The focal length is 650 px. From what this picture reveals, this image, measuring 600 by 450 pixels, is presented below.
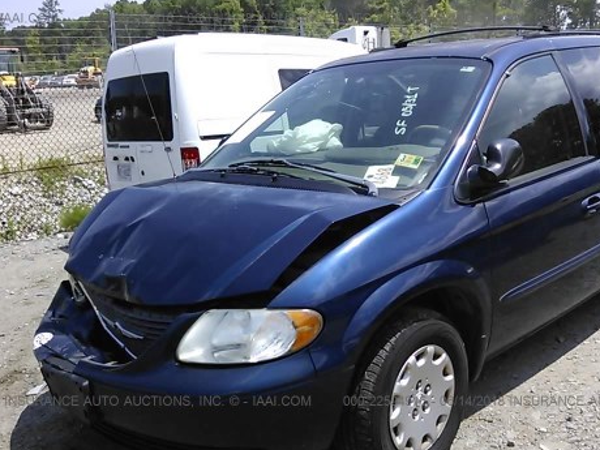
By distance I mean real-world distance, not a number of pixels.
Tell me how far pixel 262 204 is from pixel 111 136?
16.1 ft

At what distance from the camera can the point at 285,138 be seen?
146 inches

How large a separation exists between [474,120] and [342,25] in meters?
21.3

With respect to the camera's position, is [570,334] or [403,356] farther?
[570,334]

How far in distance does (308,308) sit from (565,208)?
179 centimetres

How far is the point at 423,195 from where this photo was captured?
2864 mm

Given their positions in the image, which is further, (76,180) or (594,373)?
(76,180)

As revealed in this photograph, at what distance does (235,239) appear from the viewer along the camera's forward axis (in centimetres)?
265

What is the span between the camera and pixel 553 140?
11.6 ft

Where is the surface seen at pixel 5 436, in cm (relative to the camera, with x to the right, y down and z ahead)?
(-153, 110, 344)

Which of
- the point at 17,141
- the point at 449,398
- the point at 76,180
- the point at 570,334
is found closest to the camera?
the point at 449,398

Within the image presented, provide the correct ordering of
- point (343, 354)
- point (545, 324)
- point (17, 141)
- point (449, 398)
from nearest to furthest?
1. point (343, 354)
2. point (449, 398)
3. point (545, 324)
4. point (17, 141)

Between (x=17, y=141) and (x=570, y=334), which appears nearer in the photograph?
(x=570, y=334)

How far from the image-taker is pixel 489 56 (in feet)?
11.3

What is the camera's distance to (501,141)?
3018 millimetres

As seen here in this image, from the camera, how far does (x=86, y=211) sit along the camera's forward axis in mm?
8252

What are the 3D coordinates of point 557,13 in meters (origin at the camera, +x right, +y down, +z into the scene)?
(17.21, -14.11, 43.25)

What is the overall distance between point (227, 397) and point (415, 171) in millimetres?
1367

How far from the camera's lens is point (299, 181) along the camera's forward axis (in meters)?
3.13

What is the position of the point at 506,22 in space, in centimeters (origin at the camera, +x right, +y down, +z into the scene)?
(1376, -1345, 4325)

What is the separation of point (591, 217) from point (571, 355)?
93cm

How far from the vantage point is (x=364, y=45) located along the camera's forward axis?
61.4 feet

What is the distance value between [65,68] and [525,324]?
38.3 feet
